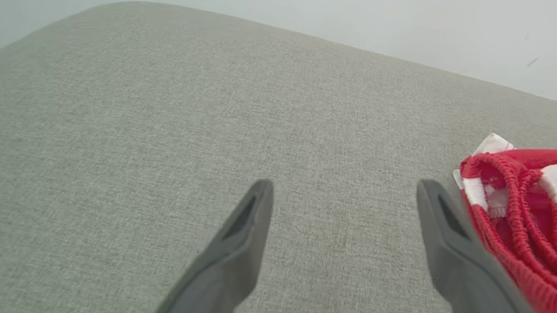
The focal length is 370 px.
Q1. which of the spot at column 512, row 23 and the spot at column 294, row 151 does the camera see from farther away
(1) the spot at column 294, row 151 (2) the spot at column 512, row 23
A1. 2

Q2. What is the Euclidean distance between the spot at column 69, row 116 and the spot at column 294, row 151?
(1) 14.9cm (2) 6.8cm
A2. 1

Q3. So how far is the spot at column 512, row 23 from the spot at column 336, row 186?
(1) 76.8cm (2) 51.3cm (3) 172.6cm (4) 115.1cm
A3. 2

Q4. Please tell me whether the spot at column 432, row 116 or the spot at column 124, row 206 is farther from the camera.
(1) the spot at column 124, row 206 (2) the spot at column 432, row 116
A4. 2

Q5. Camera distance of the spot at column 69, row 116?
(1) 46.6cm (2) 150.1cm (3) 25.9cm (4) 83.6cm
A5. 3

